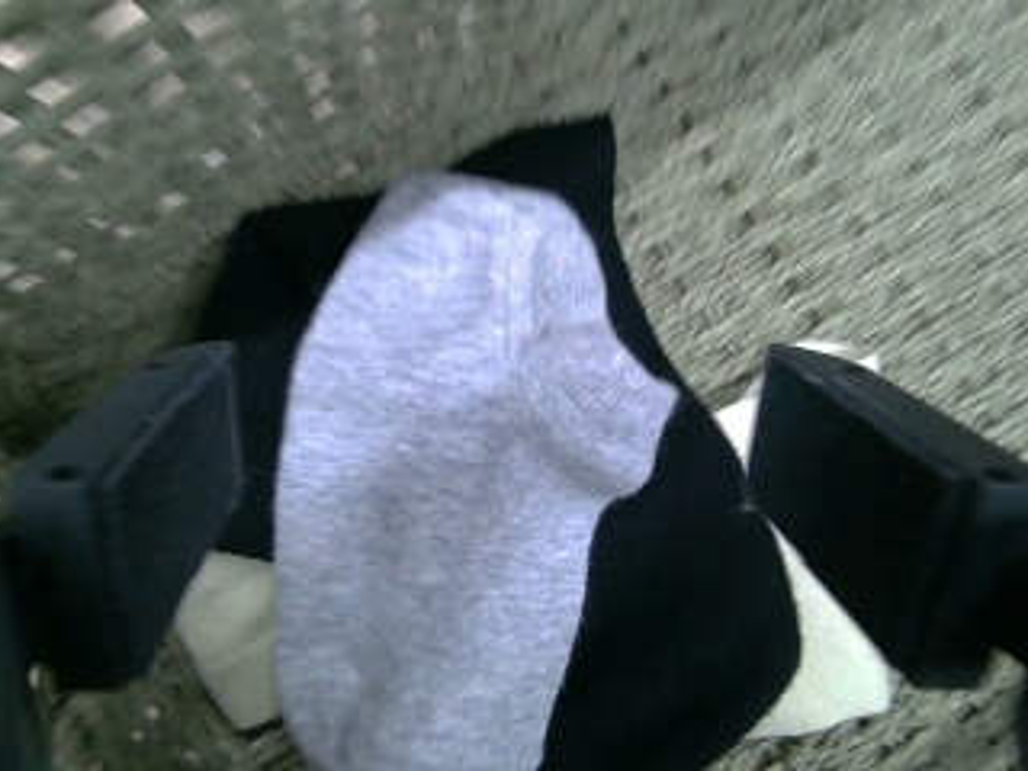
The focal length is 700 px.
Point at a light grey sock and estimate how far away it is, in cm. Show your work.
Pixel: (477, 419)
Endpoints: (286, 427), (591, 538)
Size in pixels = sqrt((591 - 286)^2 + (538 - 427)^2) = 325 px
Real size: about 6.8 cm
Depth = focal length * real size / size in pixels = 700 * 6.8 / 325 = 14.6 cm
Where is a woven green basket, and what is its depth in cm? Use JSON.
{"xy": [27, 146], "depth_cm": 11.7}
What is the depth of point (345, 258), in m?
0.158
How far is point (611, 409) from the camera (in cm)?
13.5
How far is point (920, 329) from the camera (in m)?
0.187
